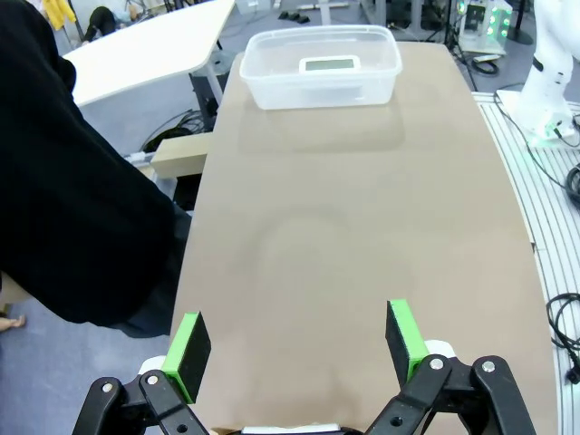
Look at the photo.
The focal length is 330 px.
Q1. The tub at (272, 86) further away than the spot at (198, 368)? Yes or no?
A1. yes

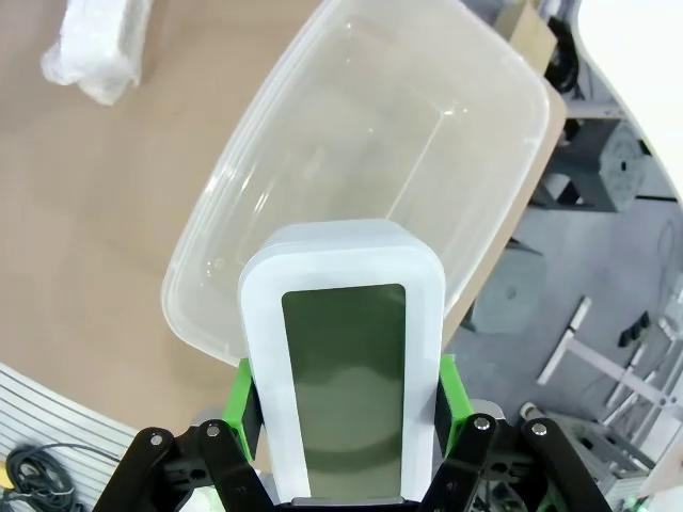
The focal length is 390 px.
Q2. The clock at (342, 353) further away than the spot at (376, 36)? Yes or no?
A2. no

